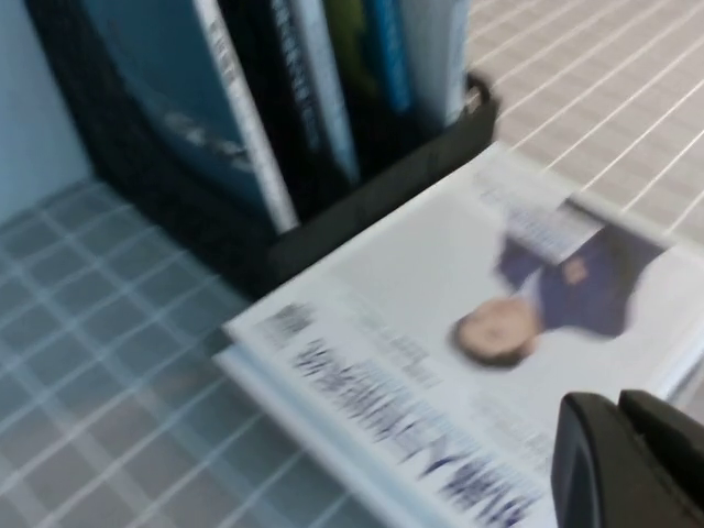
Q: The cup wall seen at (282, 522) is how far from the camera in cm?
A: Not found
Q: Work out whether the spot at pixel (651, 209) or the spot at pixel (440, 448) is the more distant one.
A: spot at pixel (651, 209)
Q: Are the camera and the blue-suit book seen at (473, 318) separated by more than 30 centimetres? Reply YES or NO.
A: YES
